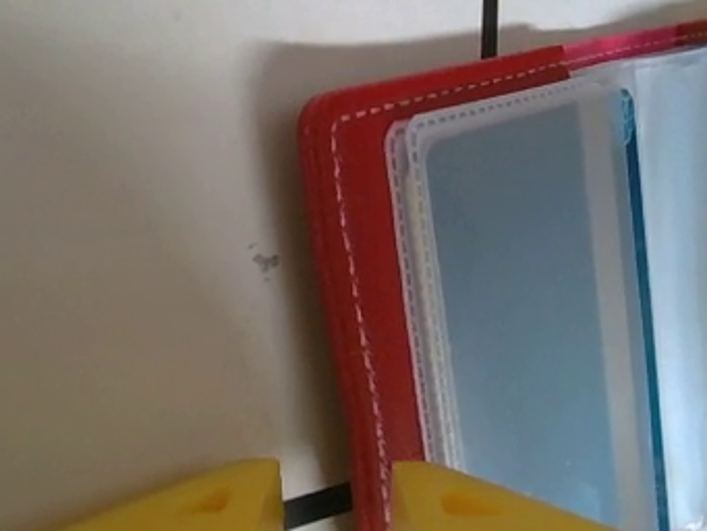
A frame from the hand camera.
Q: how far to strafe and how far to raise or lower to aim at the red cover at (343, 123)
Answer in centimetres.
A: 0.1 right, 3.8 up
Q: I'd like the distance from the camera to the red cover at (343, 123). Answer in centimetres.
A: 9.4
